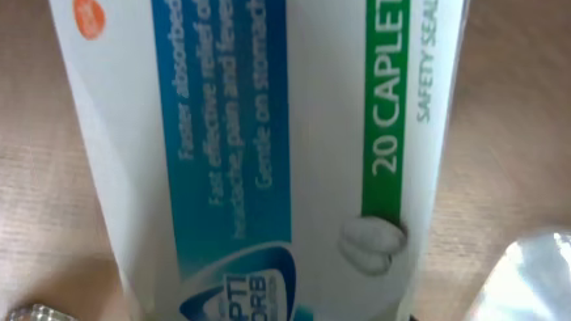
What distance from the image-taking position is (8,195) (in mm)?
173

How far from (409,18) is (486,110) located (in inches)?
4.82

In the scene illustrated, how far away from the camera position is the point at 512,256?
192 mm

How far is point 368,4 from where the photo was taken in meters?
0.052

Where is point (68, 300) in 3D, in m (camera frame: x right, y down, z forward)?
(-0.105, 0.068, 0.201)

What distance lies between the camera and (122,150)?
0.182 feet

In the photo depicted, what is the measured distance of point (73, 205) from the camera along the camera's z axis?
176mm

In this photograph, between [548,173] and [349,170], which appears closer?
[349,170]

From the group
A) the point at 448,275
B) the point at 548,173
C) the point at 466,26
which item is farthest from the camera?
the point at 448,275

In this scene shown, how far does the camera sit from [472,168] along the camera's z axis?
17.1 centimetres

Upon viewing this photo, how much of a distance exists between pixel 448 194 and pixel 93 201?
0.483 ft

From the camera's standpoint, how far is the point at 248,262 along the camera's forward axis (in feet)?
0.194

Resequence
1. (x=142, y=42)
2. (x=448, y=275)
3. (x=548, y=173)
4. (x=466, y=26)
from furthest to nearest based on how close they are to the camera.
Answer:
(x=448, y=275)
(x=548, y=173)
(x=466, y=26)
(x=142, y=42)

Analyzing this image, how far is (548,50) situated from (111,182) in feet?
0.504

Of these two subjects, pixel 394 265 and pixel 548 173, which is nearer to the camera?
pixel 394 265

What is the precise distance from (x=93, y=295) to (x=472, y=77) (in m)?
0.190

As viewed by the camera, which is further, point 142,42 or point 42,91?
point 42,91

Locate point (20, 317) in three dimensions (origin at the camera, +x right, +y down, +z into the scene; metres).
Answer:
(-0.127, 0.075, 0.199)

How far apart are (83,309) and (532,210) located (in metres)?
0.212

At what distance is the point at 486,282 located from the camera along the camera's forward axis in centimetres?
20.0

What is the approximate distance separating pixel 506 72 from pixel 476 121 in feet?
0.065

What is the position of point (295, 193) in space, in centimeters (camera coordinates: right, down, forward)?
(0.1, 0.4, 5.7)

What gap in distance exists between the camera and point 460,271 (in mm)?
196
